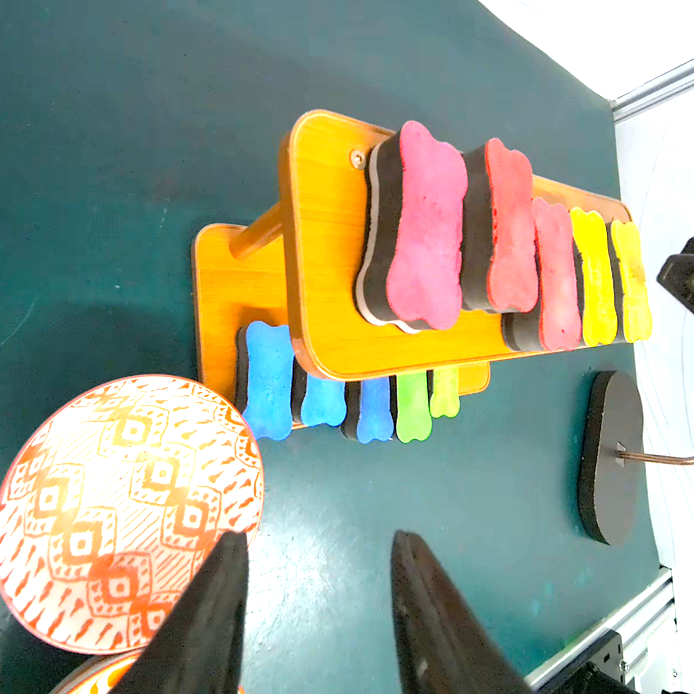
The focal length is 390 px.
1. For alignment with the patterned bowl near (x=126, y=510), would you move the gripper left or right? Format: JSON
{"result": "left"}
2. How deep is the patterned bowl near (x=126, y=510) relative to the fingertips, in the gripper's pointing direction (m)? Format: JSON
{"result_m": 0.089}
